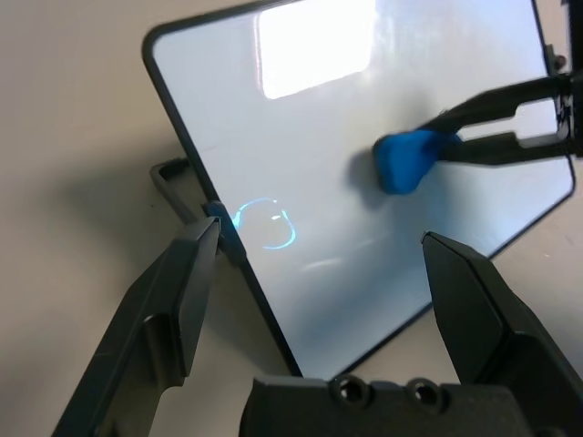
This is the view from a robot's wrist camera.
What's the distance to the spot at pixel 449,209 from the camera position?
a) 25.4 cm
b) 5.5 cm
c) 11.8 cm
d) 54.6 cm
a)
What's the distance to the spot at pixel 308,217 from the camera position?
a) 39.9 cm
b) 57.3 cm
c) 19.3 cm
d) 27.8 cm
c)
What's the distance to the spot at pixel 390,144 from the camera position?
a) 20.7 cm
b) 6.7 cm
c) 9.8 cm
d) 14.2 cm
a)
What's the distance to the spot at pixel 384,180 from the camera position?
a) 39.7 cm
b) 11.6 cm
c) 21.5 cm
c)
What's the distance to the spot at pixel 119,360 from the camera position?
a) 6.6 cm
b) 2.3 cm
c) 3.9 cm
a)
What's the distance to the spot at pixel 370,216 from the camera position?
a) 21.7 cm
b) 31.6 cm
a)
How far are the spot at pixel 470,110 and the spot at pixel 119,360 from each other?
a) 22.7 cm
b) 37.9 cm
a)
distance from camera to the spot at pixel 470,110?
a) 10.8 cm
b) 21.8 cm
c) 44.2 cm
b)
